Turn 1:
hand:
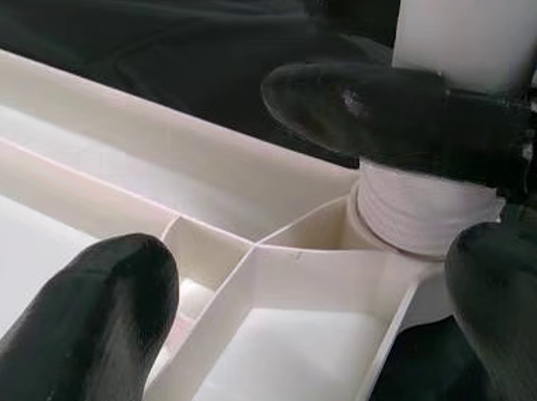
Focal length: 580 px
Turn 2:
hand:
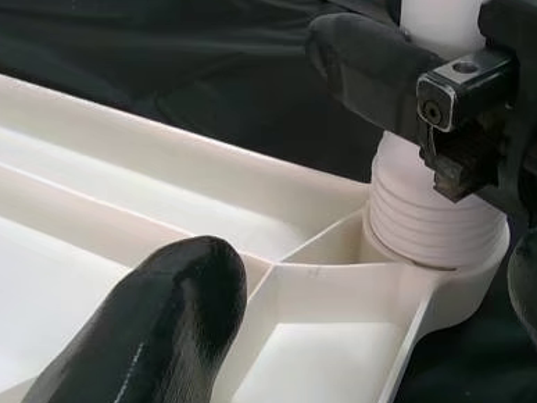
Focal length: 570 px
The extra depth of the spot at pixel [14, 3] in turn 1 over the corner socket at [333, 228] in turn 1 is 18.8 cm.
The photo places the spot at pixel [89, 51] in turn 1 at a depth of 34.5 cm.
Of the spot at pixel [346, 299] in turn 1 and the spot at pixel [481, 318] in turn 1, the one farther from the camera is the spot at pixel [346, 299] in turn 1.
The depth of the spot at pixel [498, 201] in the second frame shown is 13.5 cm.
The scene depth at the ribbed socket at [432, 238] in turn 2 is 17.8 cm.
